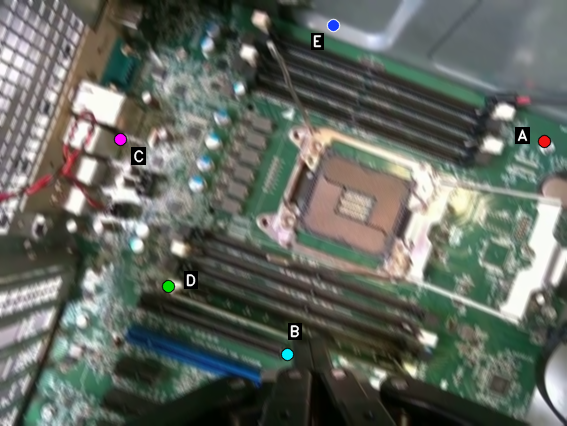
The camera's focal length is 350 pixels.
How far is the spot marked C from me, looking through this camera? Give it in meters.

0.206 meters

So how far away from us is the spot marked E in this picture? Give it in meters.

0.207 meters

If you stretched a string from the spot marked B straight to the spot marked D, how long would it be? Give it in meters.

0.081 meters

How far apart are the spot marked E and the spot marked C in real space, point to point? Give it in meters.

0.144 meters

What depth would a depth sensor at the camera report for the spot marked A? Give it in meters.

0.211 meters

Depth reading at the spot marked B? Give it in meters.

0.208 meters

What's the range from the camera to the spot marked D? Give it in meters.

0.189 meters

